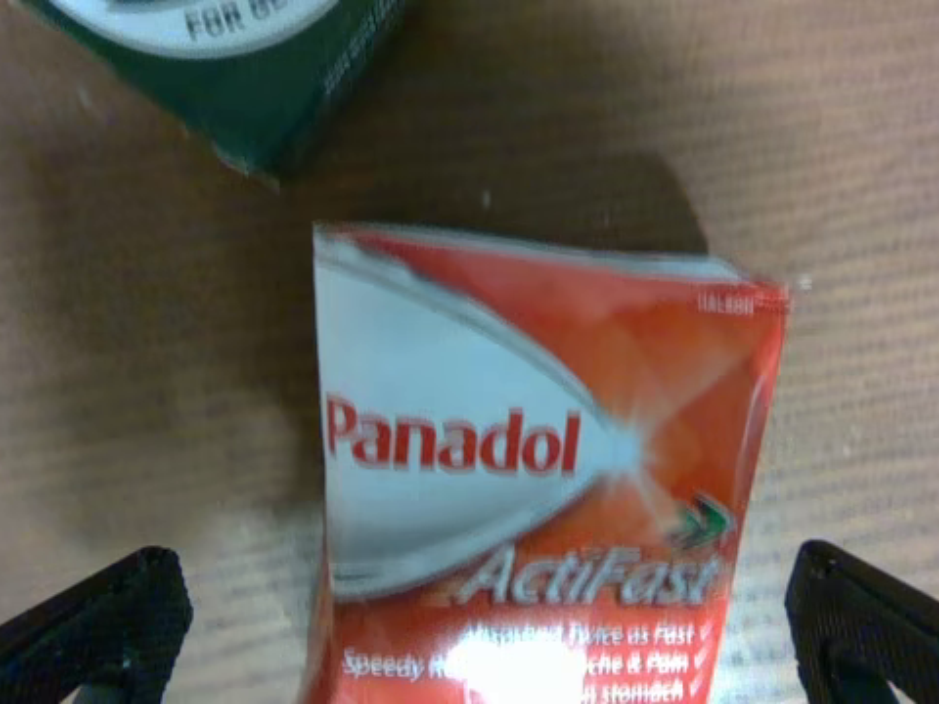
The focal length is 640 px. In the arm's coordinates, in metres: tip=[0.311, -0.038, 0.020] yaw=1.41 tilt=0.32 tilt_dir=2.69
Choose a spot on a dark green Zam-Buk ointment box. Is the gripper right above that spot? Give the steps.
Dark green Zam-Buk ointment box: pixel (247, 65)
Where the gripper would land: (466, 578)
Gap right in the picture ≈ -0.031 m
Gap up in the picture ≈ 0.074 m
Picture right, in the arm's axes = (cos(yaw), sin(yaw)) = (cos(1.41), sin(1.41)) = (0.160, 0.987)
Picture up, in the arm's axes = (-sin(yaw), cos(yaw)) = (-0.987, 0.160)
Move = gap right × picture right + gap up × picture up = -0.031 × (0.160, 0.987) + 0.074 × (-0.987, 0.160) = (-0.078, -0.019) m
New position = tip + move = (0.311, -0.038) + (-0.078, -0.019) = (0.233, -0.057) m
Length of the move = √((-0.078)² + (-0.019)²) = 0.080 m
Lined up (within 0.02 m)? 0.080 ≥ 0.02, so no
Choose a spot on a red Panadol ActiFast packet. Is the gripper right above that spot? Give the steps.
Red Panadol ActiFast packet: pixel (548, 374)
Where the gripper would land: (466, 578)
Gap right in the picture ≈ 0.011 m
Gap up in the picture ≈ 0.031 m
Picture right, in the arm's axes = (cos(yaw), sin(yaw)) = (cos(1.41), sin(1.41)) = (0.160, 0.987)
Picture up, in the arm's axes = (-sin(yaw), cos(yaw)) = (-0.987, 0.160)
Move = gap right × picture right + gap up × picture up = 0.011 × (0.160, 0.987) + 0.031 × (-0.987, 0.160) = (-0.029, 0.016) m
New position = tip + move = (0.311, -0.038) + (-0.029, 0.016) = (0.282, -0.022) m
Length of the move = √((-0.029)² + 0.016²) = 0.033 m
Lined up (within 0.02 m)? 0.033 ≥ 0.02, so no
